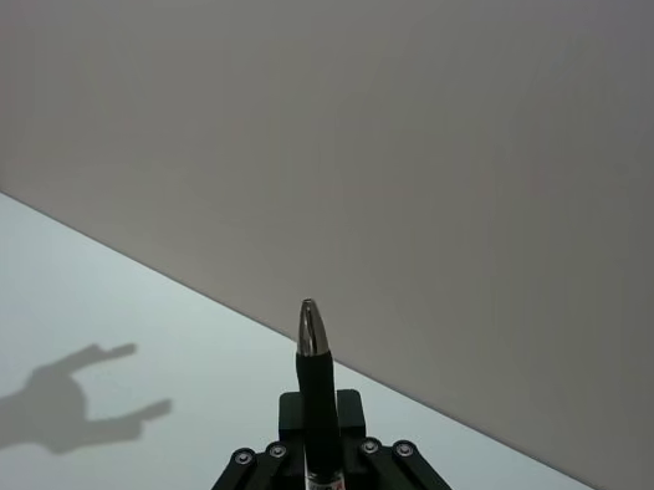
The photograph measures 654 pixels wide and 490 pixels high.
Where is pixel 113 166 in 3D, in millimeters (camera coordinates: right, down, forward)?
(-271, -100, 613)

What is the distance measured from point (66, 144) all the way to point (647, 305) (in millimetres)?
682

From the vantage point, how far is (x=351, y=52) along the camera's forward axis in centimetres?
38.4

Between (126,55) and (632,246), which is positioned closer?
(632,246)

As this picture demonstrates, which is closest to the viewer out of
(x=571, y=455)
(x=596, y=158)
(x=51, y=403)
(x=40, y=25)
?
(x=596, y=158)

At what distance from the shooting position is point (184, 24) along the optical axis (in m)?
0.46

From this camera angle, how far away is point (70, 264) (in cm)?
63.0

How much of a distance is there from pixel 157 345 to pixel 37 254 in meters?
0.27

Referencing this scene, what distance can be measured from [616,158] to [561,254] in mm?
73

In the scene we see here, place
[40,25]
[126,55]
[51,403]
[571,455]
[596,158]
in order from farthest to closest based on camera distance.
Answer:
1. [40,25]
2. [126,55]
3. [51,403]
4. [571,455]
5. [596,158]

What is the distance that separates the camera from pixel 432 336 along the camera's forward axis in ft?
1.44

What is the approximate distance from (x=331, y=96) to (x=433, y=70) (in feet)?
0.29

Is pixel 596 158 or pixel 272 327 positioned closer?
pixel 596 158

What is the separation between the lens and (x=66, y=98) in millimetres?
616

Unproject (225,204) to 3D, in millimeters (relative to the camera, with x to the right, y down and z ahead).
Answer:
(-109, -43, 525)

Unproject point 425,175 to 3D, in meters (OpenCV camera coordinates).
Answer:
(0.077, -0.053, 0.386)

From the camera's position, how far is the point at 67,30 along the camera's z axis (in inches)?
22.15

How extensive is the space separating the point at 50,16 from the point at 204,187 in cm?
28.9

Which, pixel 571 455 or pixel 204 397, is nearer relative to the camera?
pixel 571 455

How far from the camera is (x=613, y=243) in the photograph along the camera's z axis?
327mm

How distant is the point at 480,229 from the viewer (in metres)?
0.38

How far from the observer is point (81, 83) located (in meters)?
0.59

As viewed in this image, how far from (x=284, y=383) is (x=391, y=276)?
0.15 meters
